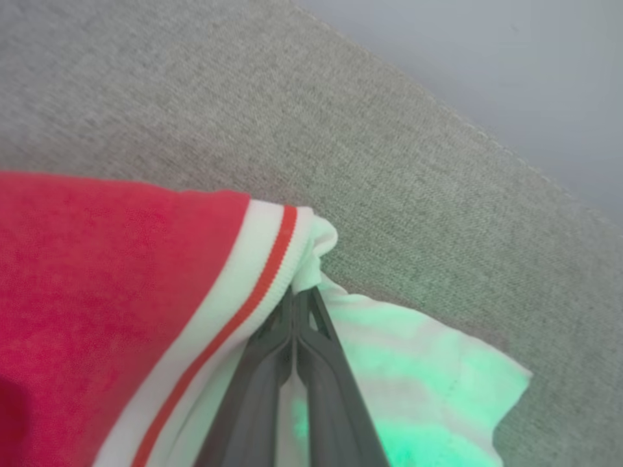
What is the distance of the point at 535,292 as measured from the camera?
5.17 inches

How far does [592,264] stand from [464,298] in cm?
6.6

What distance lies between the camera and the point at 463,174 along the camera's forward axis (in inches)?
5.46

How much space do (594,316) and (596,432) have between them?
4.4cm

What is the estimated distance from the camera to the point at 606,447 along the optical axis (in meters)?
0.125

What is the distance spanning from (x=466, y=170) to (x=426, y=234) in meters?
0.036

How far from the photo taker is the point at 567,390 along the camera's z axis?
0.405 feet

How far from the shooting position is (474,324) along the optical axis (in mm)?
122

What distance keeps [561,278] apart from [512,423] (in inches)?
2.41

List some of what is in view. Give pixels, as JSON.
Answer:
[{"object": "garment", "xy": [37, 292]}, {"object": "white cloth", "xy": [427, 388]}]

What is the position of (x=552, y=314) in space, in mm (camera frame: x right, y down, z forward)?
(94, 32, 130)

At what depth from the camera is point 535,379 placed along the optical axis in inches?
4.75

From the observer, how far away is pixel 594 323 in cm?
13.3

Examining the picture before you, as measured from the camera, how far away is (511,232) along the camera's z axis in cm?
13.7

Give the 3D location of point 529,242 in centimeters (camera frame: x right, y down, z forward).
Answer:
(9.0, 0.4, 13.8)
